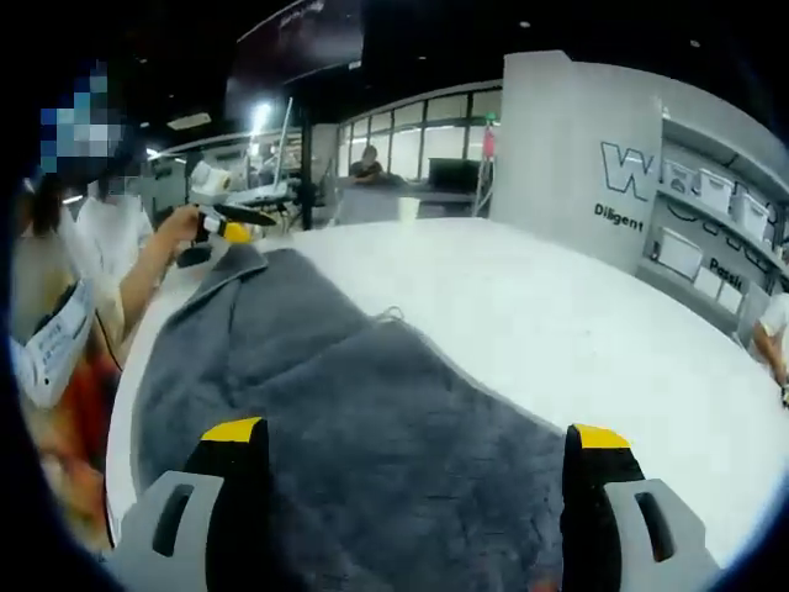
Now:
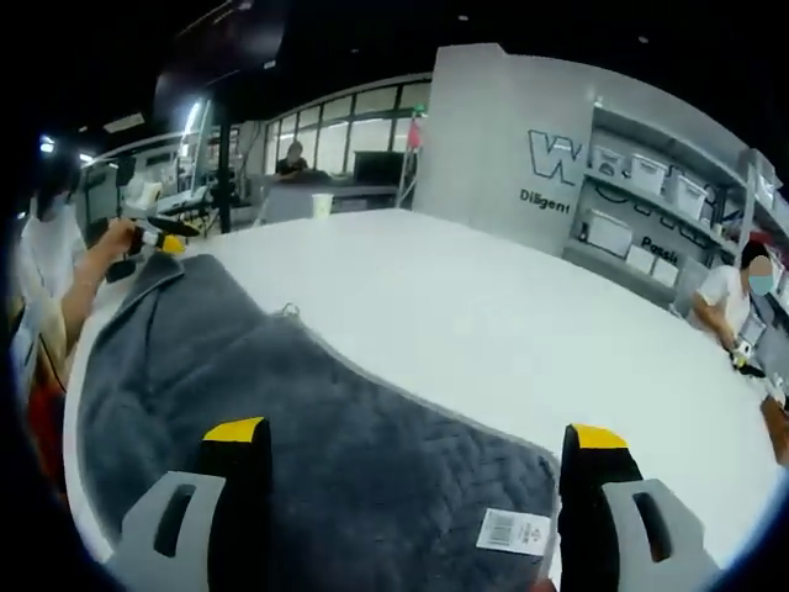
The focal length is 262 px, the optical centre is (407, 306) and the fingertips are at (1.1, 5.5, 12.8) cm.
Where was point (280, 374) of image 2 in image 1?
[390, 379]
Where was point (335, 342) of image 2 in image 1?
[447, 350]
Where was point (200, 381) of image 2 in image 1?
[296, 380]
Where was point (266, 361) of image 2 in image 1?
[376, 366]
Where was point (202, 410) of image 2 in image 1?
[295, 409]
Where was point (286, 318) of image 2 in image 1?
[394, 323]
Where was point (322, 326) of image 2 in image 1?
[429, 332]
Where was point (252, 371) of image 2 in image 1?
[358, 375]
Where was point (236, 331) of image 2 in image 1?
[336, 330]
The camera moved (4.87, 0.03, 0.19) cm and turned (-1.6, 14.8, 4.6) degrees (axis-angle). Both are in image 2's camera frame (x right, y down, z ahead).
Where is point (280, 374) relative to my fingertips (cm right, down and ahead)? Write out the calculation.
Match in image 1: (390, 379)
Lens distortion: too large to triangulate
Estimated depth ≈ 21.6 cm
Right of the camera ≈ -11.7 cm
Down from the camera ≈ 6.2 cm
From the fingertips = (right, down, depth) - fingertips = (-11.7, 6.2, 21.6) - (1.1, 5.5, 12.8) = (-12.8, 0.7, 8.8) cm
If I closed now, would that point be between the fingertips? no
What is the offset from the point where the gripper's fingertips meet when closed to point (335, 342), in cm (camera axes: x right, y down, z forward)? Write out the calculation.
Match in image 1: (447, 350)
Lens distortion: too large to triangulate
Estimated depth ≈ 27.7 cm
Right of the camera ≈ -7.8 cm
Down from the camera ≈ 3.9 cm
From the fingertips = (right, down, depth) - fingertips = (-7.8, 3.9, 27.7) - (1.1, 5.5, 12.8) = (-8.9, -1.6, 14.9) cm
If I closed now, would that point be between the fingertips? no
